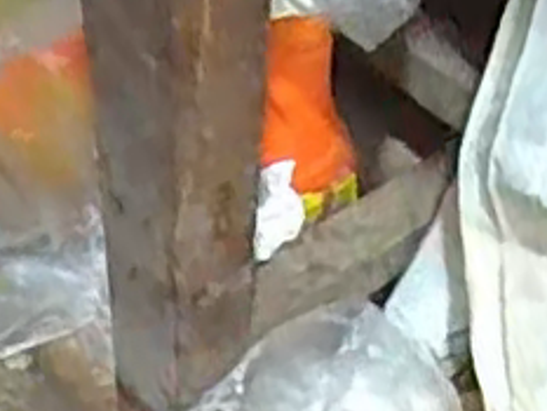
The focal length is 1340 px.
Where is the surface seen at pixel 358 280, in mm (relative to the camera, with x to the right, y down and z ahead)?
(44, 39, 704)

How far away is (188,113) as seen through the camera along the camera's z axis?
0.509 metres

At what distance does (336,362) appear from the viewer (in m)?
0.642

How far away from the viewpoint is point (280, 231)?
68.2cm

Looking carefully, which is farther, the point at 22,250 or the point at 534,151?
the point at 22,250

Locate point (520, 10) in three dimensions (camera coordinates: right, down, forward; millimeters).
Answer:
(94, -74, 528)

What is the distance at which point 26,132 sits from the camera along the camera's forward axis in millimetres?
717

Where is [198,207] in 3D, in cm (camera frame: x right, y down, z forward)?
(-3.1, 0.1, 54.7)

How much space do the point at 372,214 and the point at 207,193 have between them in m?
0.177

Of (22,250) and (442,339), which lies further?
(22,250)

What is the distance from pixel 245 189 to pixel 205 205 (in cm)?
1.8

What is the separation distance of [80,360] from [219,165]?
273 millimetres

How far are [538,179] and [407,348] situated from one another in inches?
5.81

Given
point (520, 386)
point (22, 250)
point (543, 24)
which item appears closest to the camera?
point (543, 24)

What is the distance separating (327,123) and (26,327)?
9.00 inches

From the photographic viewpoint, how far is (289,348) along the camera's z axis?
658 mm

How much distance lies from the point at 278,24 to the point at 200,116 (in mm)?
126

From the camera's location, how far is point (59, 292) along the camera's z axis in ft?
2.605

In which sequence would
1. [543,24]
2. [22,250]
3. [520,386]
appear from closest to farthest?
[543,24] < [520,386] < [22,250]

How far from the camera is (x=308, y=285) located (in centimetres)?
68.1

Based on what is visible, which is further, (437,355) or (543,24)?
(437,355)

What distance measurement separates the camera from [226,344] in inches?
25.03

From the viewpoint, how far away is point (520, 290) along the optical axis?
25.04 inches
